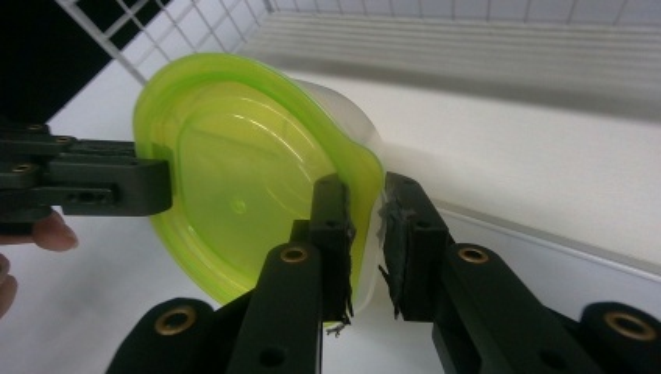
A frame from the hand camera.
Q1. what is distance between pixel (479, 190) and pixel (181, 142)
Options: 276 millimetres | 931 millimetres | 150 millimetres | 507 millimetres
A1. 150 millimetres

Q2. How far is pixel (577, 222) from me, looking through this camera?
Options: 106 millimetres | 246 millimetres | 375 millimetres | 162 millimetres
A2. 162 millimetres

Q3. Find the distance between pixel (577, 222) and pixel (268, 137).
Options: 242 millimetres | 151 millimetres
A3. 151 millimetres

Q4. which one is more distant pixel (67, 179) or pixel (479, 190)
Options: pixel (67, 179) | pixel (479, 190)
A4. pixel (479, 190)

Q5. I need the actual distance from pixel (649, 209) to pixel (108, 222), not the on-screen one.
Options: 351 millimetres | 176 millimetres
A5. 351 millimetres

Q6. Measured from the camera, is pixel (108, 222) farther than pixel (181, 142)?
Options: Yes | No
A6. Yes

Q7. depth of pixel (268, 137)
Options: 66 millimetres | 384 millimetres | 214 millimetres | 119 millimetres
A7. 119 millimetres

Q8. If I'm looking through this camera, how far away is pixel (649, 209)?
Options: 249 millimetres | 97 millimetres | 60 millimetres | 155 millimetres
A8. 155 millimetres

